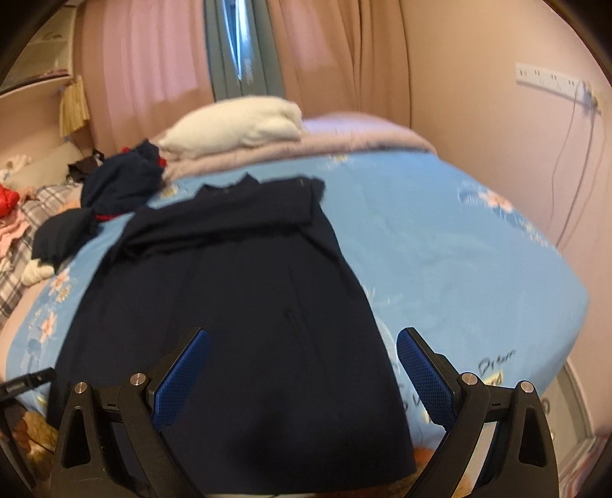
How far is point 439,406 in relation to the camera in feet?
0.216

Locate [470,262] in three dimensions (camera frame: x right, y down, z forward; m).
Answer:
(0.236, 0.000, 0.278)

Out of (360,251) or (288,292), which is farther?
(360,251)

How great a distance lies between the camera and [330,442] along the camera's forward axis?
0.472 ft

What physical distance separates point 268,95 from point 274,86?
67mm

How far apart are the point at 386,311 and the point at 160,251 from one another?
0.389 meters

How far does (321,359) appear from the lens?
20.6cm

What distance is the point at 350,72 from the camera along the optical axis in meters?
1.054

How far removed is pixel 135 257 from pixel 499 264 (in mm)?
630

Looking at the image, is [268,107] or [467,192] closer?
[467,192]

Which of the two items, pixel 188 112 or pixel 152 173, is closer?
pixel 152 173

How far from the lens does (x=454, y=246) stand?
0.310 meters

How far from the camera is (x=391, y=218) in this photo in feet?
1.280

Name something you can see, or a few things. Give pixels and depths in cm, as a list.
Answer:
- white fluffy pillow (236, 125): 65.4 cm

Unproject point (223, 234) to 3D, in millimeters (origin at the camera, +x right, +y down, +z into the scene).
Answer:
(-134, -46, 368)

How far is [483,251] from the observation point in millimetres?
292

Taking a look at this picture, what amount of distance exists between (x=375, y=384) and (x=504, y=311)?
0.188 metres

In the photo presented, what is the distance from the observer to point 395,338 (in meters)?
0.212
